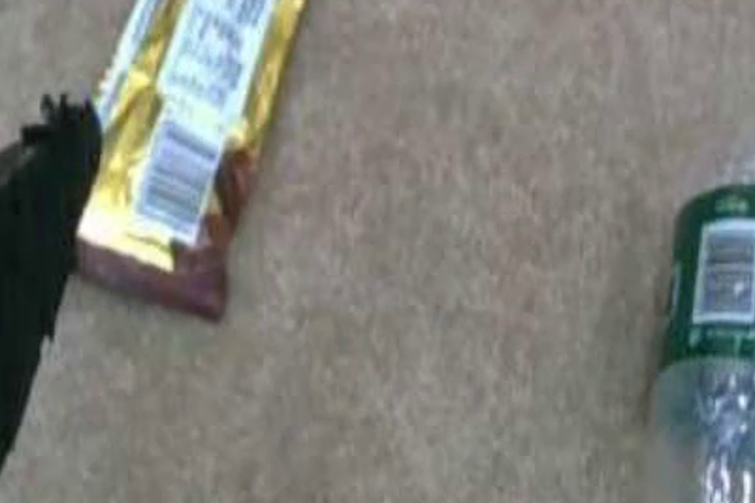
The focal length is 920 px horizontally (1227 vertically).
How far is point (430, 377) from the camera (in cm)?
33.6
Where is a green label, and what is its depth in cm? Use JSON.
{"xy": [748, 349], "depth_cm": 29.7}
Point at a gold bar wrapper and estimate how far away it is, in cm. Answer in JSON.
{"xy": [209, 57], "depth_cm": 36.3}
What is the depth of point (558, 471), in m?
0.328
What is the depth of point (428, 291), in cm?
35.3
